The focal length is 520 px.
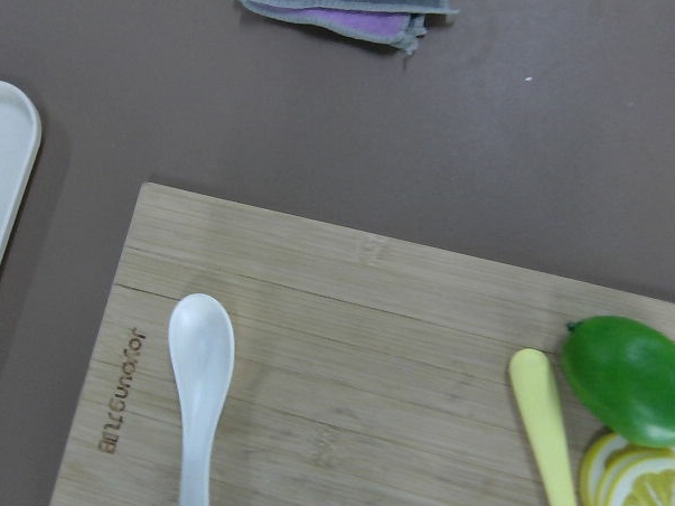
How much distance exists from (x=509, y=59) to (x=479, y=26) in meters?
0.029

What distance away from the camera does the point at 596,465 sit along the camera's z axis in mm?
265

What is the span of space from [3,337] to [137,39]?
0.205 meters

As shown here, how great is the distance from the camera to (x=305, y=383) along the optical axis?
11.47 inches

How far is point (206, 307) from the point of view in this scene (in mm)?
288

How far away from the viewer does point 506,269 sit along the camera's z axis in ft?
0.952

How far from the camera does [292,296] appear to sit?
29.8 centimetres

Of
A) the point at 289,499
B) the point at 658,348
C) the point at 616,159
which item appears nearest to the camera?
the point at 658,348

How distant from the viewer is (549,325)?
28.4 cm

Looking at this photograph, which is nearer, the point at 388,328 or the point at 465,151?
the point at 388,328

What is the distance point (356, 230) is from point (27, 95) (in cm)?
23.4

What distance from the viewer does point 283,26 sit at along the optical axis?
331 mm

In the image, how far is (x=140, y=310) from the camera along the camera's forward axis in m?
0.303

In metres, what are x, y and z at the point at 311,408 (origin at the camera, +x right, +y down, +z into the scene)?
(-0.014, 0.086, 0.290)

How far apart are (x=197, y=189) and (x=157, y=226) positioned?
34 mm

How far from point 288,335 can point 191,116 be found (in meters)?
0.151

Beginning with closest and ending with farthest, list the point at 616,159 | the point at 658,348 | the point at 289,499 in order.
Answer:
1. the point at 658,348
2. the point at 289,499
3. the point at 616,159

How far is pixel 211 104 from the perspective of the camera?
1.073ft

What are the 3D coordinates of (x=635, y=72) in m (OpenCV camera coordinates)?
(0.180, -0.110, 0.312)

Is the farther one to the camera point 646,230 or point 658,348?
point 646,230

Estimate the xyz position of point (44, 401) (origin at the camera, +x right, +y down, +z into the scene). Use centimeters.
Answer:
(-17.5, 8.9, 30.9)

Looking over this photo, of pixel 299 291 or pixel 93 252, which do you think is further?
pixel 93 252

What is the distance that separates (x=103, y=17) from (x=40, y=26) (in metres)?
0.043
